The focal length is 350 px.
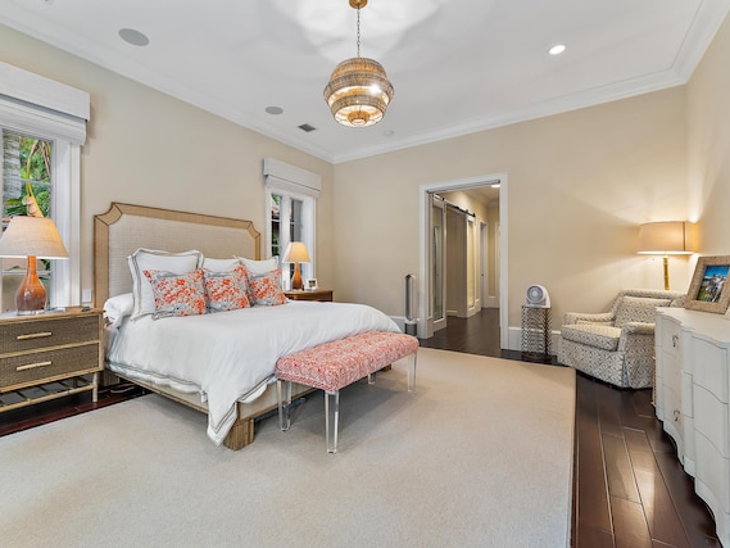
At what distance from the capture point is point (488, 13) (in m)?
2.74

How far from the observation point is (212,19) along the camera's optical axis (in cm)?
272

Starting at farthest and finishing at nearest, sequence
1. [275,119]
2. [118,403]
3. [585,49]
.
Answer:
[275,119] > [585,49] > [118,403]

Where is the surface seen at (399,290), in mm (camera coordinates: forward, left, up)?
(5510, -528, -263)

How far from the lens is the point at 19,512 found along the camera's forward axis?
1422 mm

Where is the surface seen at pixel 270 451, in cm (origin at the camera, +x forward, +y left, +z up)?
(200, 55, -103)

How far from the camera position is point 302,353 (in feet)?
7.52

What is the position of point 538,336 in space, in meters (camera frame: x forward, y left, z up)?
(4.34, -2.08, -0.76)

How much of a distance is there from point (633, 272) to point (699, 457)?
9.18 ft

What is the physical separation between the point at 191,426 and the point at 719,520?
2662 millimetres

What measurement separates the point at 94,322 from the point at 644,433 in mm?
3977

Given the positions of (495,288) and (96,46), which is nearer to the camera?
(96,46)

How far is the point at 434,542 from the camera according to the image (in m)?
1.36

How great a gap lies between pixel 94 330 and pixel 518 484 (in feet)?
10.0

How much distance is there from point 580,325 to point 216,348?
3.43 m

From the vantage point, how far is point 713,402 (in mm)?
1489

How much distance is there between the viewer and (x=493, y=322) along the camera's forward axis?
22.2 ft

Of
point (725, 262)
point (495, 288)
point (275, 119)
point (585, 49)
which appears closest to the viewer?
point (725, 262)

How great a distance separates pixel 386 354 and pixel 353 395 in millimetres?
637

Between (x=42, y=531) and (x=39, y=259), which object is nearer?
(x=42, y=531)

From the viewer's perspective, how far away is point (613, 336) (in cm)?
320

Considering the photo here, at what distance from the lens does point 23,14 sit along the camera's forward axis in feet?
8.37

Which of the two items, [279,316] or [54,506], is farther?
[279,316]
